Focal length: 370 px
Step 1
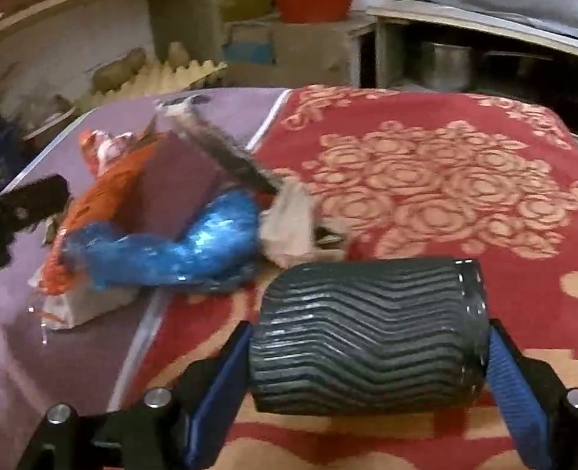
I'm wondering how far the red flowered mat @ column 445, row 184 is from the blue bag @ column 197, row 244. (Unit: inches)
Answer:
roughly 7.7 inches
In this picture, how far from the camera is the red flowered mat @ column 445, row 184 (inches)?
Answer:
roughly 10.9 inches
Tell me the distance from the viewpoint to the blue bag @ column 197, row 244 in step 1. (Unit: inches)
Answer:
roughly 8.2 inches
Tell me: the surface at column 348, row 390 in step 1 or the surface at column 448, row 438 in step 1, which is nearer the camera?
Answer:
the surface at column 348, row 390 in step 1
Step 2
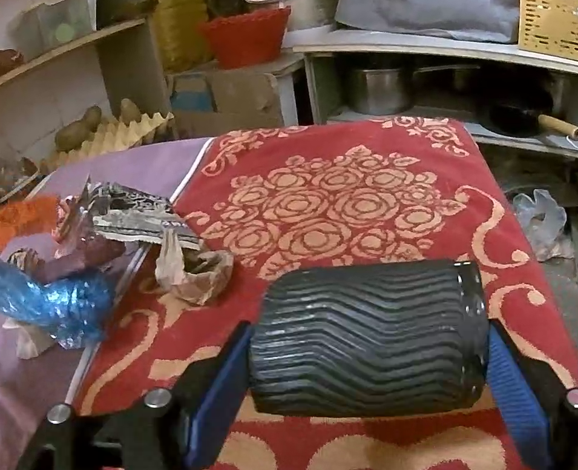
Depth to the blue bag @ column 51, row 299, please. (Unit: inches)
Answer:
roughly 8.8 inches
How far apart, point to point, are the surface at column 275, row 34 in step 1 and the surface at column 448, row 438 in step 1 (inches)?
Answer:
roughly 30.6 inches
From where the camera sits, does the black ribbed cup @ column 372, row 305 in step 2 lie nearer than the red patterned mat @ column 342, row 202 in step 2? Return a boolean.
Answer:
true
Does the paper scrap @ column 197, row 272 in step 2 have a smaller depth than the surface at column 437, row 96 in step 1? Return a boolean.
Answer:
true
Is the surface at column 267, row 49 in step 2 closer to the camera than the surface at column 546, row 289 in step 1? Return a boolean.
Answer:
false
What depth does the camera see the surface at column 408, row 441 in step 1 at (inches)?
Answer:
roughly 5.6 inches
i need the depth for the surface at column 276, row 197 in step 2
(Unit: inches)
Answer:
roughly 14.6 inches
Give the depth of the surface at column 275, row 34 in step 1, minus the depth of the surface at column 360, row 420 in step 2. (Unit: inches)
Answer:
20.9 inches
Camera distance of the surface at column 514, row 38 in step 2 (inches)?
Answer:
roughly 22.9 inches
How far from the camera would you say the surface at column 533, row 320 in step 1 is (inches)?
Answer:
roughly 6.8 inches
